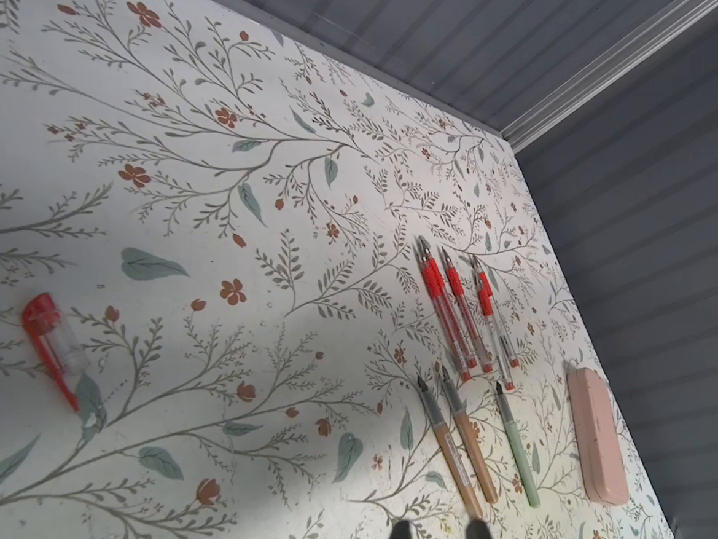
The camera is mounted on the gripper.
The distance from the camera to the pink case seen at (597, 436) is 46.8 cm.
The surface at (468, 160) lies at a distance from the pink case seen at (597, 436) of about 39.9 cm.
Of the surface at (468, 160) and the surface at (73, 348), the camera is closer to the surface at (73, 348).
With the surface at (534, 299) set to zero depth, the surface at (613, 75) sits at 10.9 cm.
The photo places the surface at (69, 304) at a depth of 22.5 cm.
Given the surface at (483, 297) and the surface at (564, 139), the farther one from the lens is the surface at (564, 139).
